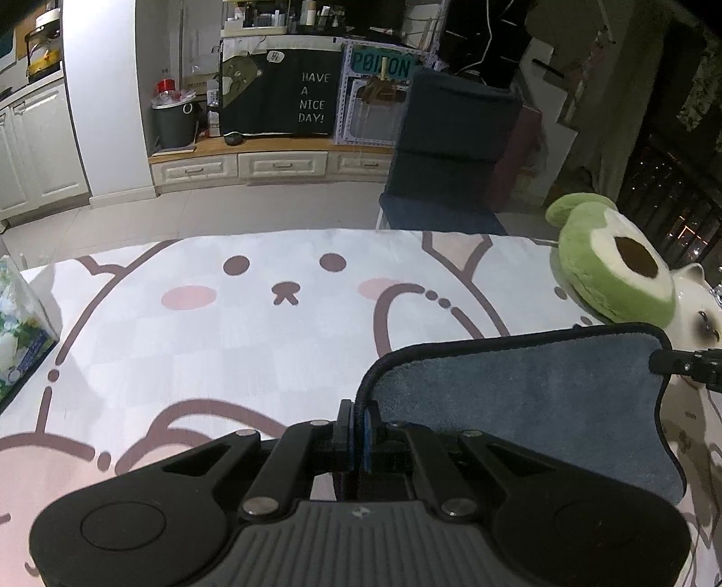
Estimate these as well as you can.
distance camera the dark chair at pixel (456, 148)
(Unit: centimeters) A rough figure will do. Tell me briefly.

The dark chair at pixel (456, 148) sits about 88 cm away.

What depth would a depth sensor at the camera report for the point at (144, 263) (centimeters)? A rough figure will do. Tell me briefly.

The depth is 27 cm.

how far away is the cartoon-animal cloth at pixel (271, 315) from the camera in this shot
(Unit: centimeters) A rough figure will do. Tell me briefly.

26 cm or so.

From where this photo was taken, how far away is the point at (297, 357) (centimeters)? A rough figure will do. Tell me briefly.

I'd say 24 cm.

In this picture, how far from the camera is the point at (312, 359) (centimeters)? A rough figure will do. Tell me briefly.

It's 24 cm away.

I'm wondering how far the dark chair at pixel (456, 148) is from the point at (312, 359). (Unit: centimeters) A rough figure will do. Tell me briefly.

approx 92 cm

